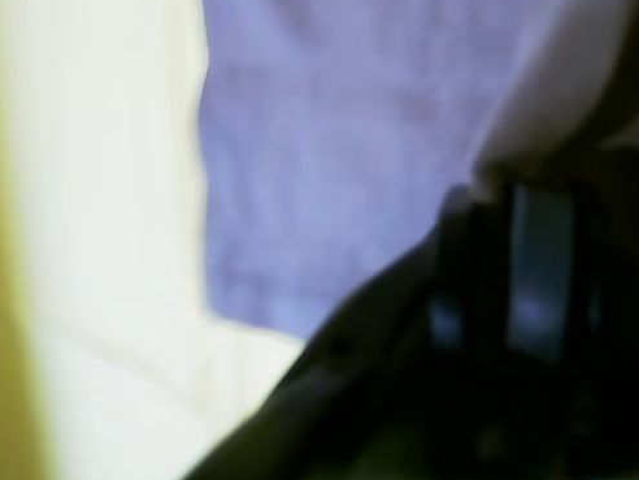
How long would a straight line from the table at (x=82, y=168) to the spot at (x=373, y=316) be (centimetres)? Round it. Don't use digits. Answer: thirty-four centimetres
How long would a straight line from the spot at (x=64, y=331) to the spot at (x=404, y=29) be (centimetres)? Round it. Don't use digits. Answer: thirty-four centimetres
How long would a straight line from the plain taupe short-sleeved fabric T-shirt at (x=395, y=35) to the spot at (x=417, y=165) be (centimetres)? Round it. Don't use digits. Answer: four centimetres
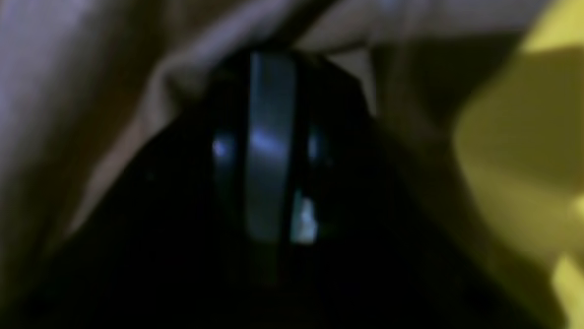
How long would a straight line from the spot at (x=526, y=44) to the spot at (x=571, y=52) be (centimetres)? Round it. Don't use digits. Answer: one centimetre
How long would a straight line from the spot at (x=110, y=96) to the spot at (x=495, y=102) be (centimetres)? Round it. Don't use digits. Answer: nine centimetres
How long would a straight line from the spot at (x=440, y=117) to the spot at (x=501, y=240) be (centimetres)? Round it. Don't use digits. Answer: three centimetres
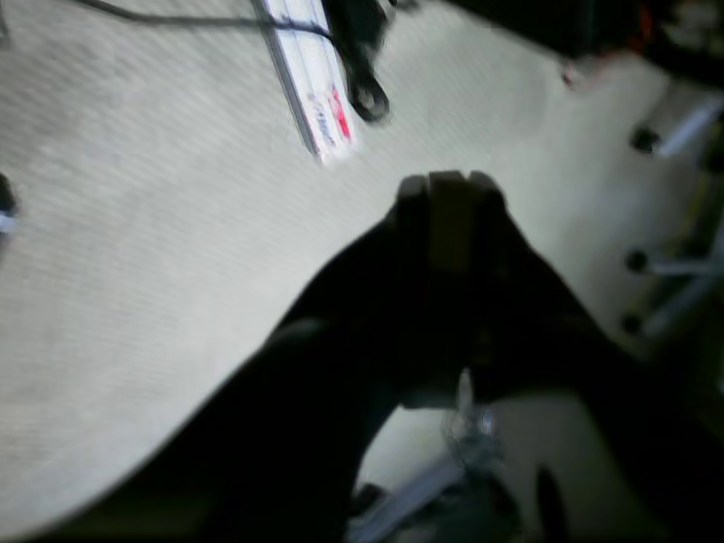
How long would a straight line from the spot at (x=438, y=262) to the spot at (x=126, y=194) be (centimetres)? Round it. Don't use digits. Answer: sixty-nine centimetres
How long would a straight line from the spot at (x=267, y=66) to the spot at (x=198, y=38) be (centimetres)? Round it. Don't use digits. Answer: eight centimetres
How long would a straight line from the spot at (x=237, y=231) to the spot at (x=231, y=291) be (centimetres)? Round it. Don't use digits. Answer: eleven centimetres
